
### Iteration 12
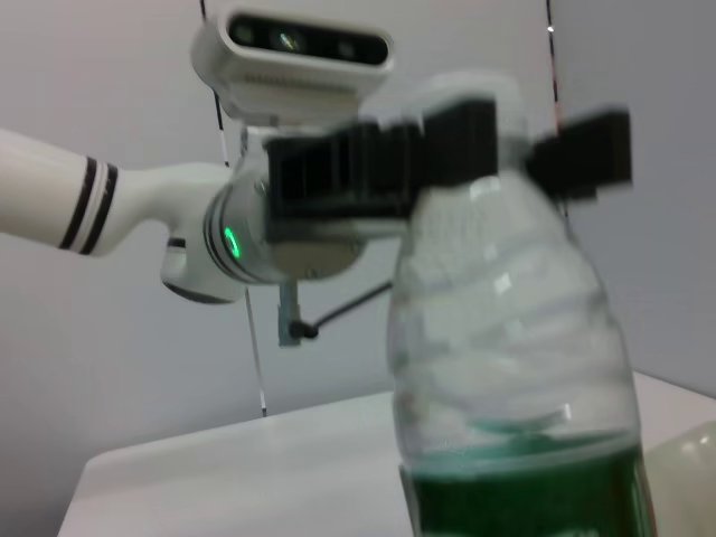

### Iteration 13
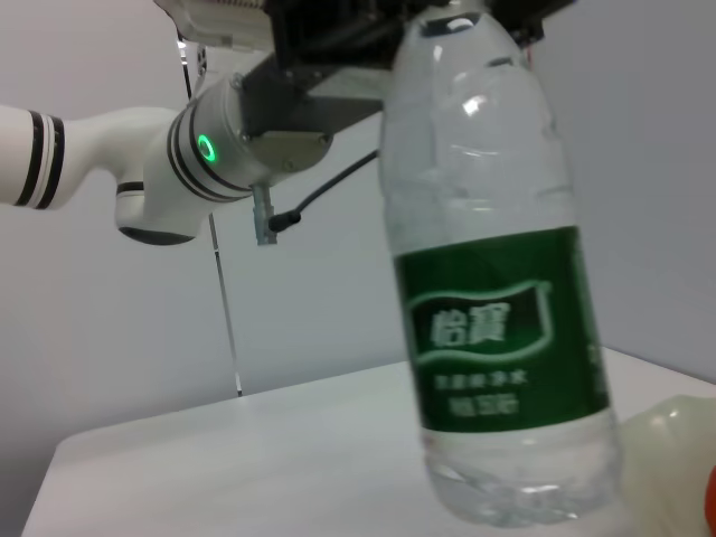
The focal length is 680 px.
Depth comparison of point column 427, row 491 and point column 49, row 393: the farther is point column 49, row 393.
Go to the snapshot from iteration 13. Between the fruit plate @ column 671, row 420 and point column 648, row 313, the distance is 291 millimetres.
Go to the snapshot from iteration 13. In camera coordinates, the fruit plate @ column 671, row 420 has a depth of 445 millimetres.
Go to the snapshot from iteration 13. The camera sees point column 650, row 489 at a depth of 396 millimetres.
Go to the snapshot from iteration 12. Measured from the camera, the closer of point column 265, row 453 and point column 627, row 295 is point column 265, row 453.
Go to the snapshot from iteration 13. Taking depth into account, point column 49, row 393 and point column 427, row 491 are 467 millimetres apart.
